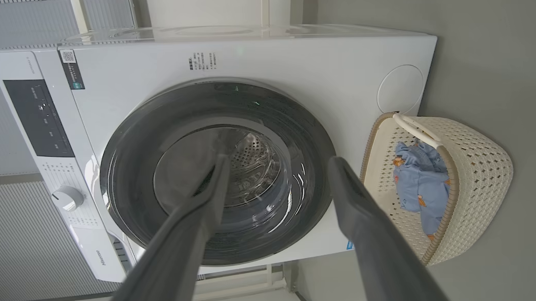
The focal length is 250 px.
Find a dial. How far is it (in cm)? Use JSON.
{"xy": [67, 198], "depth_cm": 47.7}
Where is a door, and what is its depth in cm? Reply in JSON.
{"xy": [133, 184], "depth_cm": 46.8}
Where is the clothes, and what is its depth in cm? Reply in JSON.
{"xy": [420, 188], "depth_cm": 42.2}
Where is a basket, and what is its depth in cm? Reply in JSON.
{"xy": [481, 178], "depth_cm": 34.5}
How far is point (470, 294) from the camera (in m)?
0.46
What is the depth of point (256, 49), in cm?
42.3
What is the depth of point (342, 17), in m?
0.88
